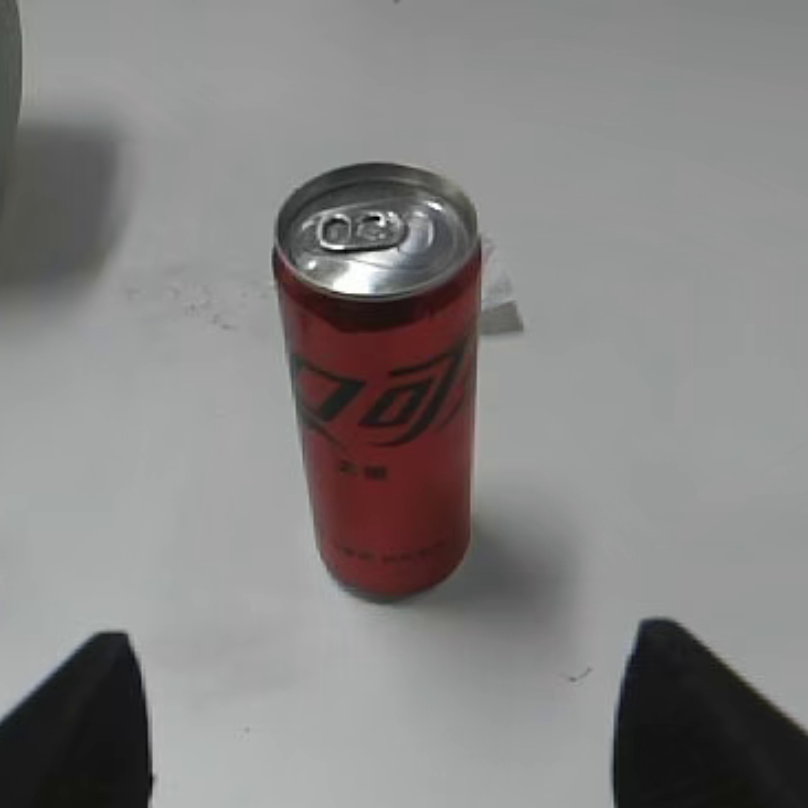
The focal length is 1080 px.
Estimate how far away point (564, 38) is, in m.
0.602
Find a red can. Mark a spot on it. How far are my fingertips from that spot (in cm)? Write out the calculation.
Where the fingertips would meet: pixel (387, 716), depth ≈ 12.1 cm
Red can: pixel (376, 241), depth ≈ 28.1 cm
Ahead = object depth − fingertip depth = 28.1 − 12.1 = 16.0 cm
Right of the fingertips ≈ -0.4 cm
Down from the fingertips ≈ -9.0 cm
Distance = √(ahead² + right² + down²) = √(16.0² + (-0.4)² + (-9.0)²) = 18.4 cm
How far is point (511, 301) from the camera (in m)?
0.451
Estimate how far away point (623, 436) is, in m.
0.425
